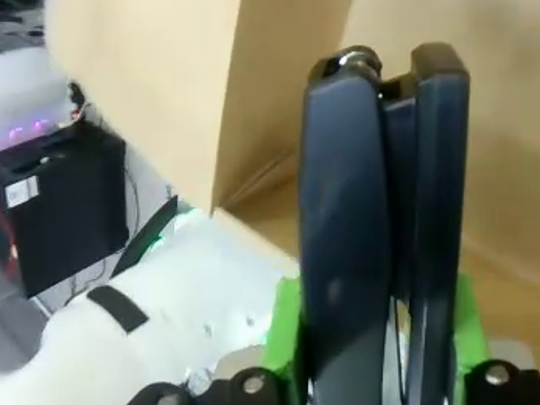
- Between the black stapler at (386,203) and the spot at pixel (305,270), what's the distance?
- It comes to 2.4 centimetres.
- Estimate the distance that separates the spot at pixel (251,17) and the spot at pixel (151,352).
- About 29.2 centimetres, straight-line.
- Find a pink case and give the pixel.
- This image doesn't seem to have a pink case in it.
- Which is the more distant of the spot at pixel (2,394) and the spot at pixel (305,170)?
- It's the spot at pixel (2,394).
